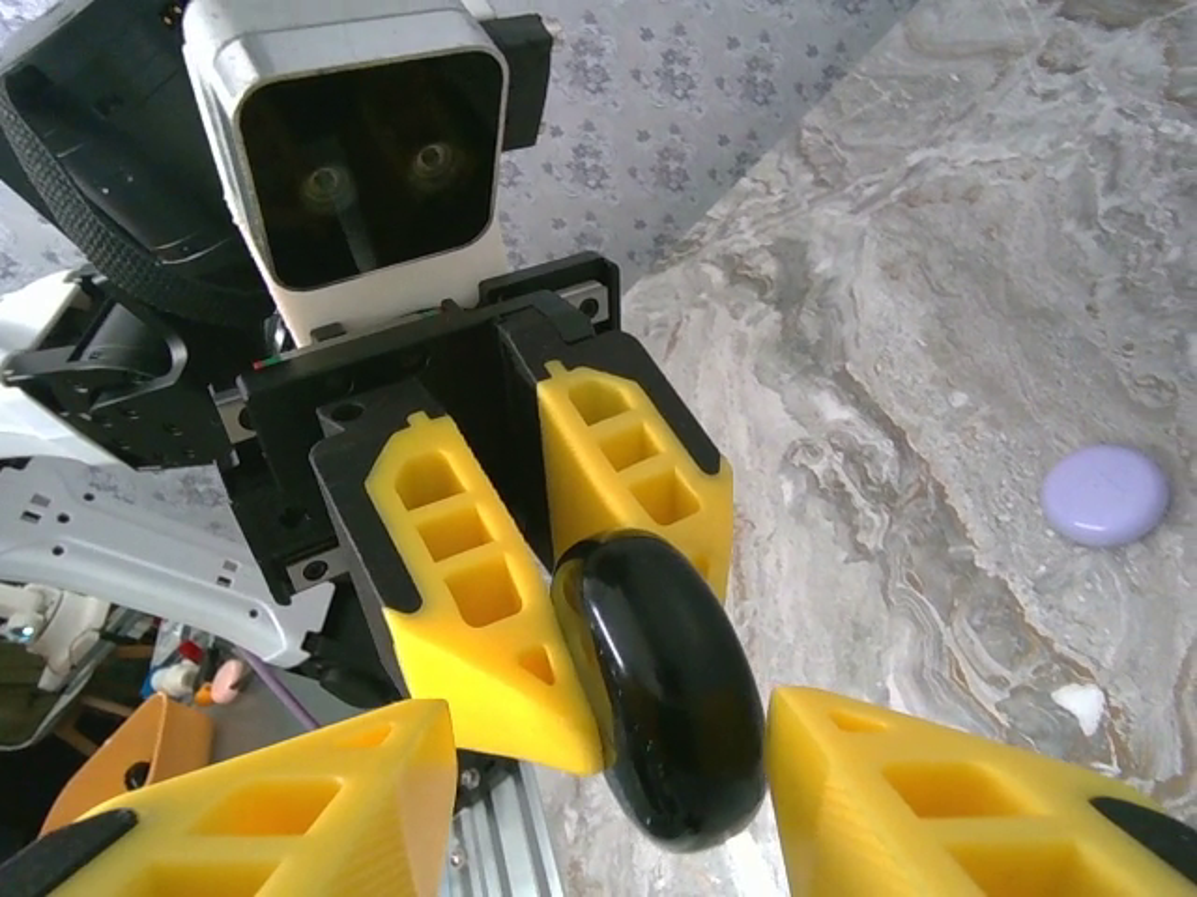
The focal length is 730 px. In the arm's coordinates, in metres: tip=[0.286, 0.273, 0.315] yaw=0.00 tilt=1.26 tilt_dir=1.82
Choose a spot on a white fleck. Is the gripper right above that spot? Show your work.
White fleck: pixel (1076, 705)
Going straight down, the gripper lands at: (638, 740)
Error right in the picture ≈ 0.031 m
Error up in the picture ≈ 0.091 m
Picture right, in the arm's axes = (cos(yaw), sin(yaw)) = (cos(0.00), sin(0.00)) = (1.000, 0.000)
Picture up, in the arm's axes = (-sin(yaw), cos(yaw)) = (0.000, 1.000)
Move = error right × picture right + error up × picture up = 0.031 × (1.000, 0.000) + 0.091 × (0.000, 1.000) = (0.031, 0.091) m
Target = tip + move = (0.286, 0.273) + (0.031, 0.091) = (0.317, 0.364) m
Distance to move = √(0.031² + 0.091²) = 0.096 m
Lined up (within 0.02 m)? 0.096 ≥ 0.02, so no
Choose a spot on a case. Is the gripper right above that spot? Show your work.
Case: pixel (666, 701)
Going straight down, the gripper lands at: (638, 740)
Error right in the picture ≈ 0.006 m
Error up in the picture ≈ 0.003 m
Picture right, in the arm's axes = (cos(yaw), sin(yaw)) = (cos(0.00), sin(0.00)) = (1.000, 0.000)
Picture up, in the arm's axes = (-sin(yaw), cos(yaw)) = (0.000, 1.000)
Move = error right × picture right + error up × picture up = 0.006 × (1.000, 0.000) + 0.003 × (0.000, 1.000) = (0.006, 0.003) m
Target = tip + move = (0.286, 0.273) + (0.006, 0.003) = (0.292, 0.276) m
Distance to move = √(0.006² + 0.003²) = 0.007 m
Lined up (within 0.02 m)? 0.007 < 0.02, so yes
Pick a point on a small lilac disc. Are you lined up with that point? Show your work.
Small lilac disc: pixel (1102, 498)
Going straight down, the gripper lands at: (638, 740)
Error right in the picture ≈ 0.079 m
Error up in the picture ≈ 0.167 m
Picture right, in the arm's axes = (cos(yaw), sin(yaw)) = (cos(0.00), sin(0.00)) = (1.000, 0.000)
Picture up, in the arm's axes = (-sin(yaw), cos(yaw)) = (0.000, 1.000)
Move = error right × picture right + error up × picture up = 0.079 × (1.000, 0.000) + 0.167 × (0.000, 1.000) = (0.079, 0.167) m
Target = tip + move = (0.286, 0.273) + (0.079, 0.167) = (0.365, 0.440) m
Distance to move = √(0.079² + 0.167²) = 0.185 m
Lined up (within 0.02 m)? 0.185 ≥ 0.02, so no
